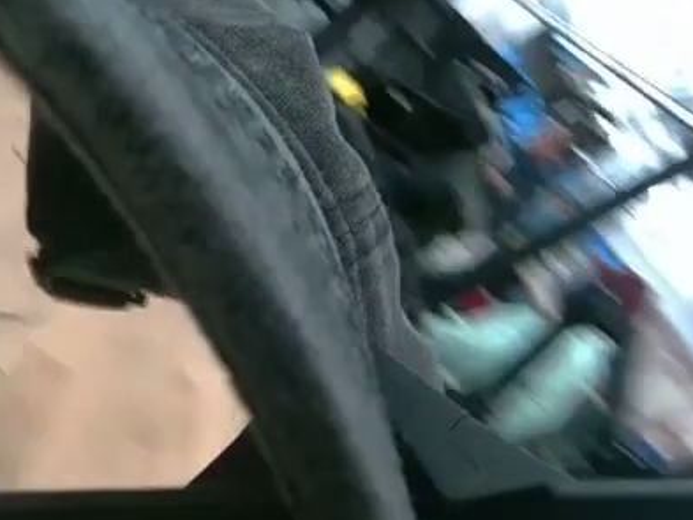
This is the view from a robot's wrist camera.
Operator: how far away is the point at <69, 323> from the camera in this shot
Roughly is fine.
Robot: 18 inches
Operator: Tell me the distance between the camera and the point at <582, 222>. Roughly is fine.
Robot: 30 inches
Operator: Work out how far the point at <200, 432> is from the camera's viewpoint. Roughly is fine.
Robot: 21 inches
